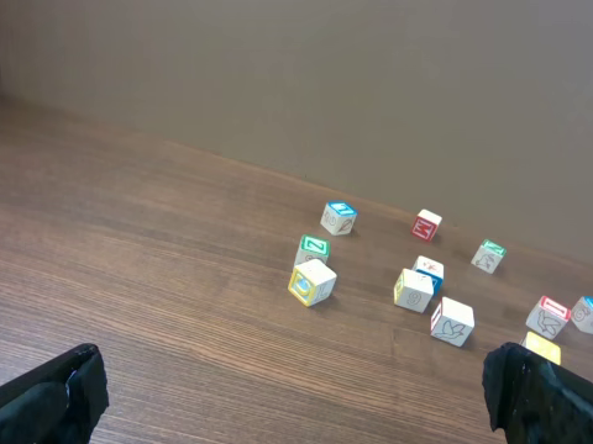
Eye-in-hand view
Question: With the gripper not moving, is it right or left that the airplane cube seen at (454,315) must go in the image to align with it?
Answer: Left.

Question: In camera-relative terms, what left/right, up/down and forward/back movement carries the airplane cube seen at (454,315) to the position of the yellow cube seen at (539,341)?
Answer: Right 81 millimetres, down 25 millimetres and back 1 millimetre.

